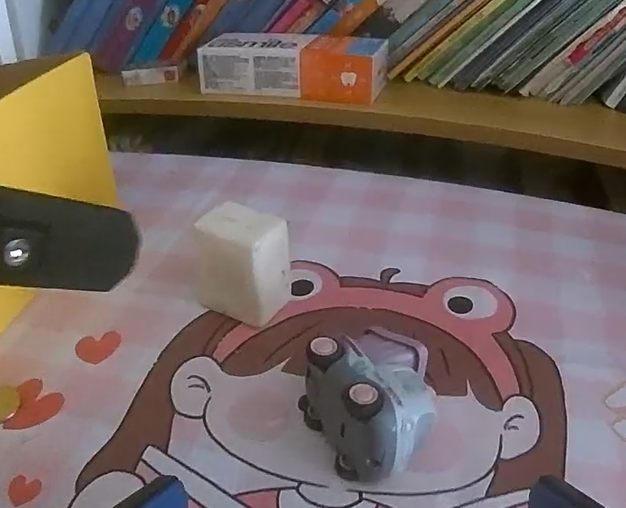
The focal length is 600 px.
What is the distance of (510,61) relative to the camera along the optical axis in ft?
1.484

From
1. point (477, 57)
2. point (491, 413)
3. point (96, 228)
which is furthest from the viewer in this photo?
point (477, 57)

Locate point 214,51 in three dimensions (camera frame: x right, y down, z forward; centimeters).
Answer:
(-8.0, -16.5, 46.8)

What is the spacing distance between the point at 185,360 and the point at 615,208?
1.323 ft

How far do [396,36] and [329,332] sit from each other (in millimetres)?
287

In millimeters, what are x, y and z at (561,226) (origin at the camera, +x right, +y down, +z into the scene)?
(164, -22, 381)

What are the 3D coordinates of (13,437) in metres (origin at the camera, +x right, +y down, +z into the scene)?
(-0.145, 0.082, 0.255)

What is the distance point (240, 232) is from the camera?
290mm

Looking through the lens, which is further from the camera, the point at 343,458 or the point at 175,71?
the point at 175,71

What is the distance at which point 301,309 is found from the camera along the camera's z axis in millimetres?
320

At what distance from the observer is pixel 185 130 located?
1.780ft

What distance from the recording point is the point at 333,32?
490 mm

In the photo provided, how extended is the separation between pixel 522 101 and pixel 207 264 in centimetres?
30.1

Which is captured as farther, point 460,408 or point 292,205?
point 292,205

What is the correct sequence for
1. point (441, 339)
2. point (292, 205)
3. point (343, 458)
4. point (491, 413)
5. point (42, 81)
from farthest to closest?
point (292, 205) > point (42, 81) > point (441, 339) > point (491, 413) > point (343, 458)

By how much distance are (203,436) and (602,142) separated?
0.347m

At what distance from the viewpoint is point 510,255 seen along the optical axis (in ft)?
1.161

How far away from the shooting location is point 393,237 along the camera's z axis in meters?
0.374

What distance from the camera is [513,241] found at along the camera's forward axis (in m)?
0.367

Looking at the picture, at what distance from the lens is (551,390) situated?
0.264m

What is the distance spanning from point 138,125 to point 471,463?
0.451 meters

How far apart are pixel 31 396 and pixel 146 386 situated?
62 mm

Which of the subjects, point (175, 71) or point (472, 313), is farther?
point (175, 71)
